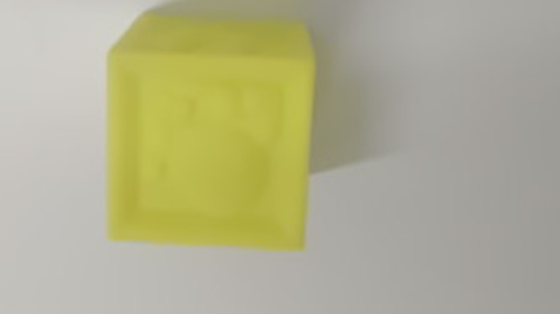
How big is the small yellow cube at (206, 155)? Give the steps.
Actual size ≈ 6.8 cm
Edges: (201, 243), (214, 21)
Size in pixels = √((214 − 201)² + (243 − 21)²) = 222 px
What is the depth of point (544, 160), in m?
0.277
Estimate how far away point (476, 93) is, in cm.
27.2
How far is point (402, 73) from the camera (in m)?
0.271
